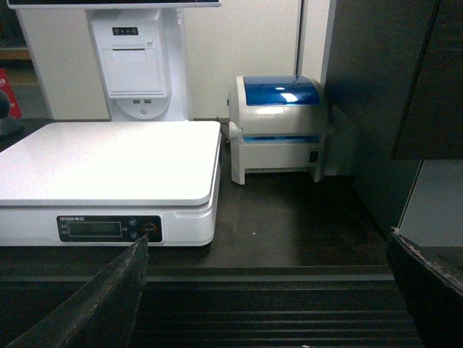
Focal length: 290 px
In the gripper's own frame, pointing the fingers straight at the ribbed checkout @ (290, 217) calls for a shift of 7.1 centimetres right and 20.9 centimetres down.
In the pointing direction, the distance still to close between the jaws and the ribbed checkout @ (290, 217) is 29.1 centimetres.
